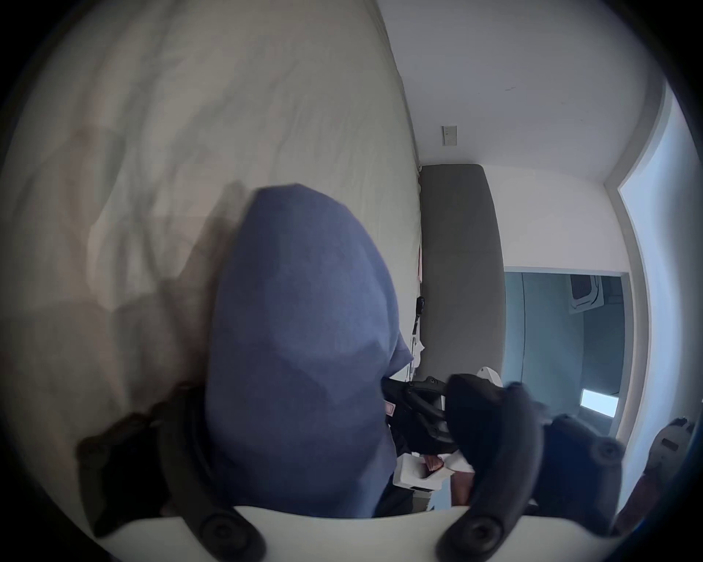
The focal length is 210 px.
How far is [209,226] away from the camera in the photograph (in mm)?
63

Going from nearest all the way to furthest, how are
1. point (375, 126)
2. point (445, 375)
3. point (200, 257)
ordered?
point (200, 257) < point (375, 126) < point (445, 375)

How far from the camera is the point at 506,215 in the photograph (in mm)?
1119

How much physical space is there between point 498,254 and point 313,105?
1.278 m

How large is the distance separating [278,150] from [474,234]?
4.278 feet

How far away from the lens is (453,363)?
969 millimetres

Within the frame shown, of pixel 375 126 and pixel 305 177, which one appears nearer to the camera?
pixel 305 177

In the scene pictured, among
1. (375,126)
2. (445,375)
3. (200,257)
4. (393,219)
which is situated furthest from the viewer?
(445,375)

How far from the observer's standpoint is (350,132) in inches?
7.04

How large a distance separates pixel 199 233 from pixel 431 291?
46.32 inches

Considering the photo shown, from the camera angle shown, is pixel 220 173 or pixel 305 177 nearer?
pixel 220 173

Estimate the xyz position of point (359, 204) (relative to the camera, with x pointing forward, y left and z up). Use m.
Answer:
(0.214, -0.009, 0.083)

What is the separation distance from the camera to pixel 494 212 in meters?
1.091

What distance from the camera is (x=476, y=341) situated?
0.956 m

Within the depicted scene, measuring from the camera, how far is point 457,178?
1.239 meters

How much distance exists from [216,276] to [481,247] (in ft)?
4.315

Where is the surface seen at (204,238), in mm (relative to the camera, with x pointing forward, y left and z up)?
(61, 53, 16)

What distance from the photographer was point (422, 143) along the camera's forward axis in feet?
3.951

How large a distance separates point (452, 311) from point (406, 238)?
26.47 inches

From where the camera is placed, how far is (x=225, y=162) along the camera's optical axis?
0.207 ft

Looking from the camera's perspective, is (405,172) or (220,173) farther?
(405,172)

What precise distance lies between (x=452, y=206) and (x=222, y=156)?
141.3cm

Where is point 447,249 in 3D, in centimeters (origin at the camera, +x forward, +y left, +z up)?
(114.5, -57.3, 19.2)
